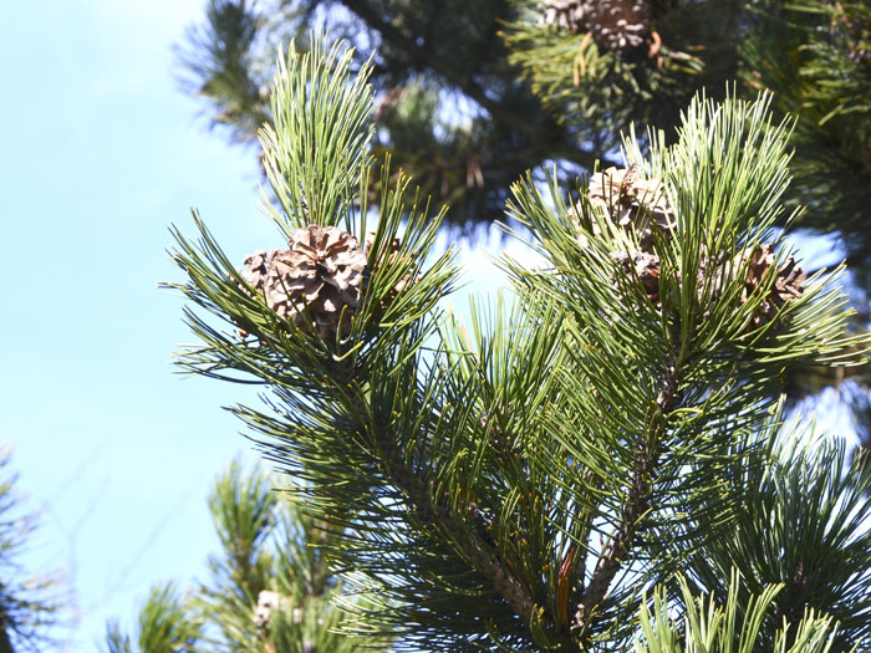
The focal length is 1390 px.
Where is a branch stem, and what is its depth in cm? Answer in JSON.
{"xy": [628, 508], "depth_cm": 83.3}
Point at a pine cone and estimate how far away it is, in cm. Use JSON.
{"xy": [311, 277], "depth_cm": 75.8}
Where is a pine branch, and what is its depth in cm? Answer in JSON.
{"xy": [443, 513], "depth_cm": 83.3}
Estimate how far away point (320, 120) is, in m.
0.80
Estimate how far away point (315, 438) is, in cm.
81.1
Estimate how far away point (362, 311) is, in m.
0.77
